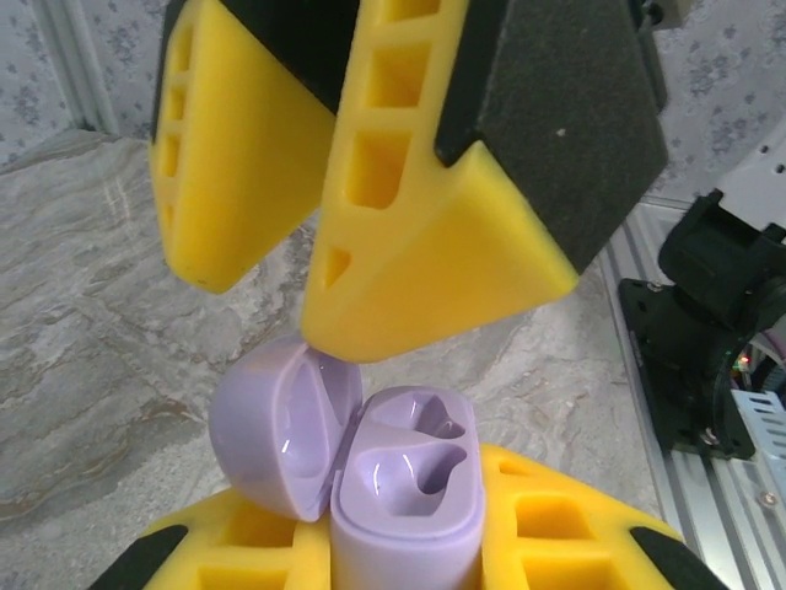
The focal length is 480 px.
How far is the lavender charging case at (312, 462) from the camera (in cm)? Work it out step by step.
Actual size ≈ 3.3 cm
Edges: (219, 462), (479, 462)
Size in pixels = 479 − 219 = 260 px
Depth = focal length × actual size ÷ size in pixels = 480 × 3.3 ÷ 260 = 6.1 cm
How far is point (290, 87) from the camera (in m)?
0.106
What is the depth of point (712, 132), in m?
0.573
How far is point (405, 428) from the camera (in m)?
0.077
